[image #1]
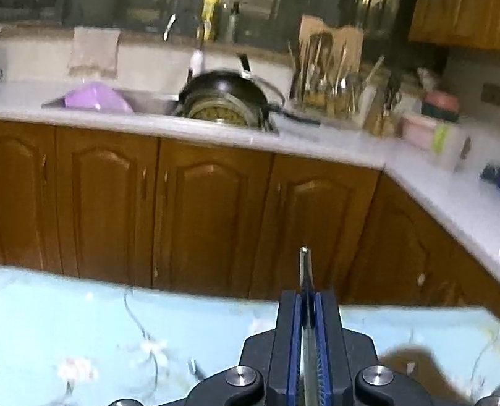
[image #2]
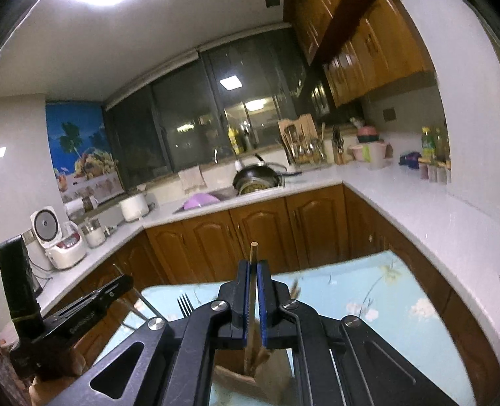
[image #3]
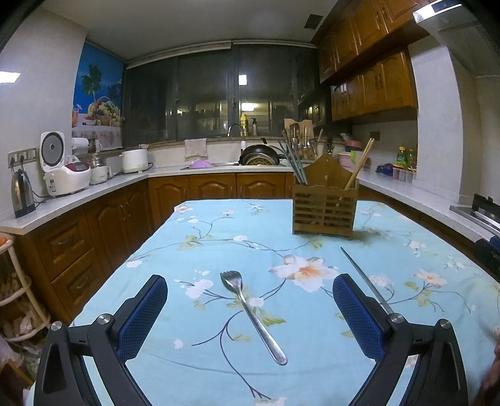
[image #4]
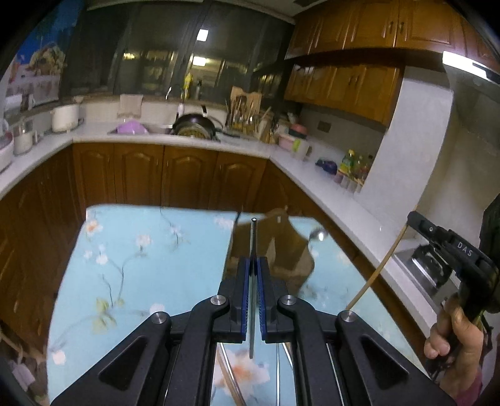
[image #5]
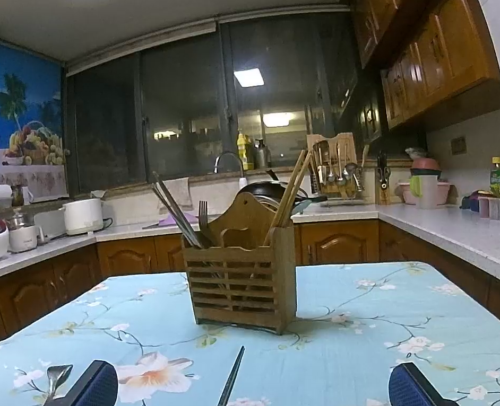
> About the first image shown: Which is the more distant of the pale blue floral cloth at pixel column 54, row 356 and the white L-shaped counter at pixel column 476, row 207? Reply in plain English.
The white L-shaped counter is the farther one.
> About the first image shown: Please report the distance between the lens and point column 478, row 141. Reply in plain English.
Close to 1.45 m.
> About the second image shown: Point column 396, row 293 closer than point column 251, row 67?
yep
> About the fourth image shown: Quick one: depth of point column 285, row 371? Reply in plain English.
Its depth is about 0.25 m.
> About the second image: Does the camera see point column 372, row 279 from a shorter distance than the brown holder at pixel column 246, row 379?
nope
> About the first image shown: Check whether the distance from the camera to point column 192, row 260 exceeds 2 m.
nope
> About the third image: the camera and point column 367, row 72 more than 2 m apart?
nope
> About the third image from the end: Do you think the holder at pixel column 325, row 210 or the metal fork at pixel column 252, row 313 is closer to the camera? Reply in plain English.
The metal fork is the nearer one.
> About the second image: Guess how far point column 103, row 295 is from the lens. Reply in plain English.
That's 0.14 m.
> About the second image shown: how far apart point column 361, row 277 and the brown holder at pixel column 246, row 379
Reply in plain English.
Around 0.34 m, point to point.
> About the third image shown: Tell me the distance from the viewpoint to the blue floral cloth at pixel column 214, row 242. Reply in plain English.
Maybe 0.47 m.
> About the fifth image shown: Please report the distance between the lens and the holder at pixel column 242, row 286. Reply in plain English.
The depth is 0.40 m.
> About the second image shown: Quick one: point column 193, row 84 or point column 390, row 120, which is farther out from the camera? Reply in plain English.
Point column 193, row 84 is farther.
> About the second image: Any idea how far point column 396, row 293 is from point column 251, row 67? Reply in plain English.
I get 1.88 m.
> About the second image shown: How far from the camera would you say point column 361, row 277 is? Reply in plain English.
Looks like 0.38 m.
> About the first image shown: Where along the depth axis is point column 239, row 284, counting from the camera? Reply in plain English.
Somewhere near 1.31 m.
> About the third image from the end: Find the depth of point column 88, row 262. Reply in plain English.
0.85 m.
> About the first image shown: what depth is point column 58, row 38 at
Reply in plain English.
It's 1.50 m away.
